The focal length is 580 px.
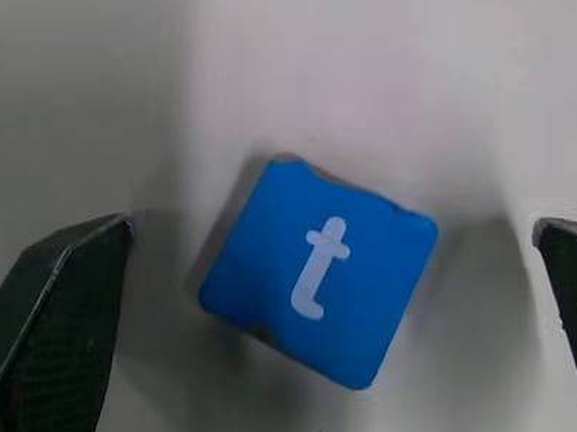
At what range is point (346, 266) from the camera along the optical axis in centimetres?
9.5

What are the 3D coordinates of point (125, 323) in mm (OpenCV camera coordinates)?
(-27, 18, 95)

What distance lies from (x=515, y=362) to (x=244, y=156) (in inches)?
2.36

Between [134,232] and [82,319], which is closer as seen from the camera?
[82,319]

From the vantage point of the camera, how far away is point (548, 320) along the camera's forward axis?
108 mm

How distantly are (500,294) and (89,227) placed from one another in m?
0.073

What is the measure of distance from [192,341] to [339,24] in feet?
0.224

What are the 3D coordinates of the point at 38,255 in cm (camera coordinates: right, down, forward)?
(-3.4, 0.5, 7.4)

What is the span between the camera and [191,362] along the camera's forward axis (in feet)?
0.312

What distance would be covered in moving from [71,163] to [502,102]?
0.084 meters

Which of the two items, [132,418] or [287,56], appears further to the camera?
[287,56]

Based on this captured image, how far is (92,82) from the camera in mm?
105

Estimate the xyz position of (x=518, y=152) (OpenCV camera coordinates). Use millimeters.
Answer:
(44, -12, 115)

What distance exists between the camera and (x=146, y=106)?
0.105 metres

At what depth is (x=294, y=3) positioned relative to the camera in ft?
0.380

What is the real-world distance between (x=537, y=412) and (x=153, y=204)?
7.6 cm

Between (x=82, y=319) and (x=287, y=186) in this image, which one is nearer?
(x=82, y=319)

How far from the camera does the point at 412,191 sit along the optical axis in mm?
109

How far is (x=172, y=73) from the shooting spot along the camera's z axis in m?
0.108

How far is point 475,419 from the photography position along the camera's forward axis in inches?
4.00

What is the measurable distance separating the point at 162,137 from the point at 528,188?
0.070 metres
